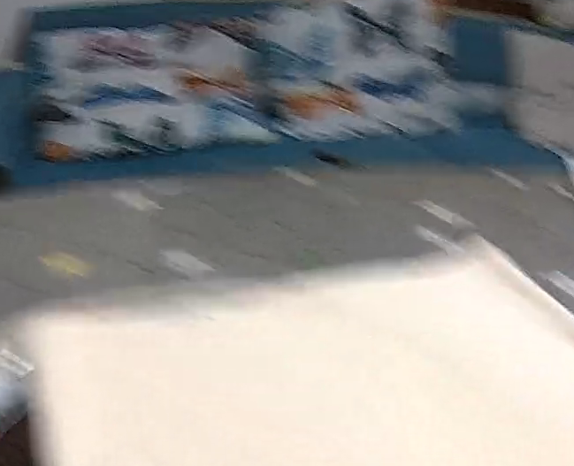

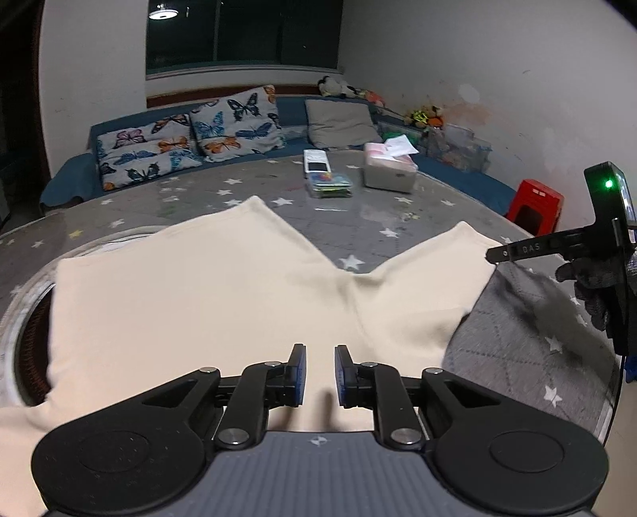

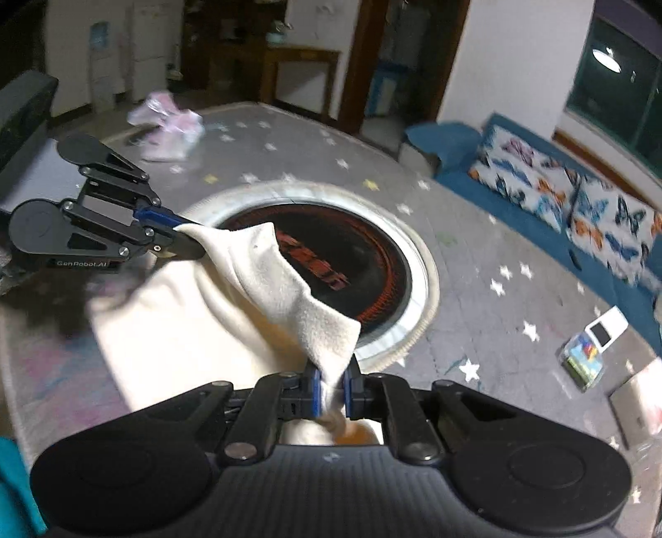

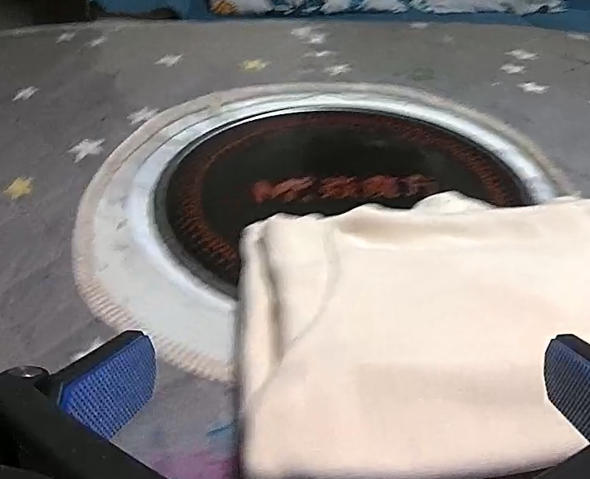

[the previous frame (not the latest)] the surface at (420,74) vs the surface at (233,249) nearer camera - the surface at (233,249)
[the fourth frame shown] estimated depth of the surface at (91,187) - 0.37 meters
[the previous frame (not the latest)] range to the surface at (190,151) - 0.49 meters
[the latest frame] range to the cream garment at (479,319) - 0.25 meters
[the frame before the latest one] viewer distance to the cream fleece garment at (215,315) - 0.20 meters
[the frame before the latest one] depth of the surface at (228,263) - 0.17 meters
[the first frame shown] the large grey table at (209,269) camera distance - 0.39 meters
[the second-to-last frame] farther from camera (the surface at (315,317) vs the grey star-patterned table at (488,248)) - the grey star-patterned table at (488,248)
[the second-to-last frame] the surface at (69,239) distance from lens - 0.13 meters
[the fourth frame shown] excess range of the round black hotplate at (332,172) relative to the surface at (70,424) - 0.31 meters
